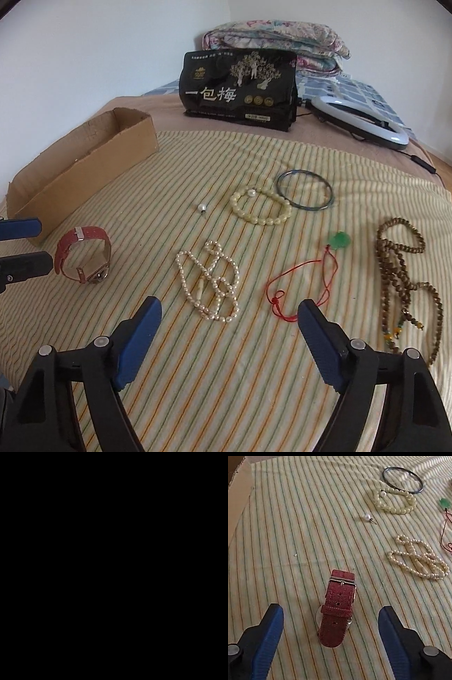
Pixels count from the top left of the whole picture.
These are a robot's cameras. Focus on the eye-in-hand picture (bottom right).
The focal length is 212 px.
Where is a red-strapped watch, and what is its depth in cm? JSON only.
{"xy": [337, 607], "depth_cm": 13.8}
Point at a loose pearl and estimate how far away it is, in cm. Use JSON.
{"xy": [367, 518], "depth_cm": 25.4}
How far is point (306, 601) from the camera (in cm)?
19.4
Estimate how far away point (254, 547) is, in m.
0.22
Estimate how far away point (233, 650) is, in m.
0.07
